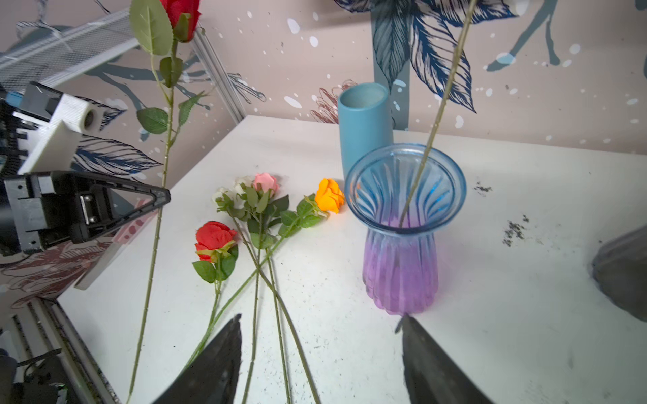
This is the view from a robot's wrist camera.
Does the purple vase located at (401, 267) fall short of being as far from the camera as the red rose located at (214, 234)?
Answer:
yes
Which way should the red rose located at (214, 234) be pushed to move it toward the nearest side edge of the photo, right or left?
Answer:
left
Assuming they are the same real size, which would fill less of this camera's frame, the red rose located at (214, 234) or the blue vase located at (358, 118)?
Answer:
the red rose
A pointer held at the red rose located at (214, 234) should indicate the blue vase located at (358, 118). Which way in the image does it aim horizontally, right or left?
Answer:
right
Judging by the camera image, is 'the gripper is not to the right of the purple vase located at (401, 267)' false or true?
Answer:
true
